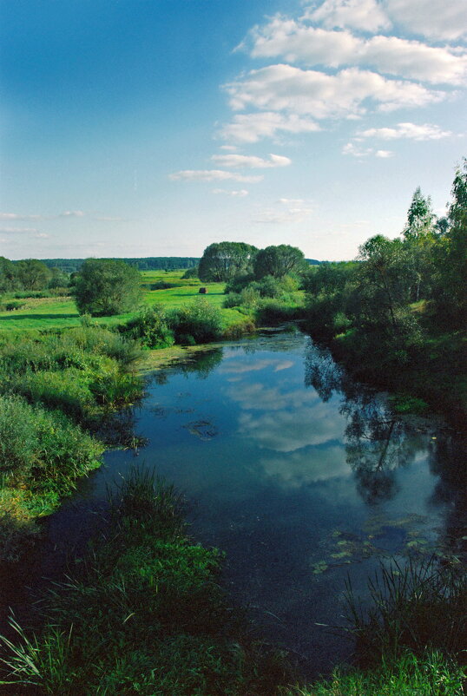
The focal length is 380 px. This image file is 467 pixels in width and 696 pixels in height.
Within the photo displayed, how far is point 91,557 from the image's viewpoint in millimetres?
7480

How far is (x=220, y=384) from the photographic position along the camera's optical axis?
850 inches

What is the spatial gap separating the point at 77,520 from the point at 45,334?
18.2 m

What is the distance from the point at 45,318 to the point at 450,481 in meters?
36.6

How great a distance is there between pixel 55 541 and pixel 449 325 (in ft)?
72.7

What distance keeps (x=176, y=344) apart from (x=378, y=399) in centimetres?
1902

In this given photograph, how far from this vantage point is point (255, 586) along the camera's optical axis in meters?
7.11

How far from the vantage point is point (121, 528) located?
822 centimetres

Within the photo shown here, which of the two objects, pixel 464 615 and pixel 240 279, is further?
pixel 240 279

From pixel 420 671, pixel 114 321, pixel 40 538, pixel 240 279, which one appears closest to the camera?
pixel 420 671

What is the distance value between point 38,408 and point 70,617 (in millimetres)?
8432

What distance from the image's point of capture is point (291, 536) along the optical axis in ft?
28.1

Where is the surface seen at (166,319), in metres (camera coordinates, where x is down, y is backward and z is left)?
(-2.42, -32.38, 5.77)

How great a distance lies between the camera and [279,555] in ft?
26.1

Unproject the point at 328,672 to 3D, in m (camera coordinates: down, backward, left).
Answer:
(4.61, -5.37, -1.35)

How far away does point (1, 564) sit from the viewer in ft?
25.0

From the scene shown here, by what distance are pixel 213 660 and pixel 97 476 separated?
757 centimetres

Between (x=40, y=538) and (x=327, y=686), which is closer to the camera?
(x=327, y=686)

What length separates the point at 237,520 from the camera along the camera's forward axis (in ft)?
30.3

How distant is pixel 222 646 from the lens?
5426 millimetres

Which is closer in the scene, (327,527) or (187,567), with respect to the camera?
(187,567)

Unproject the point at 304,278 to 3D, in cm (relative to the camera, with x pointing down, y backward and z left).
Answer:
(-856, -4625, -866)

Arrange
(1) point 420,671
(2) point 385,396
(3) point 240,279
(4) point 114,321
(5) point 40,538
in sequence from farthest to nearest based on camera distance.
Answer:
1. (3) point 240,279
2. (4) point 114,321
3. (2) point 385,396
4. (5) point 40,538
5. (1) point 420,671
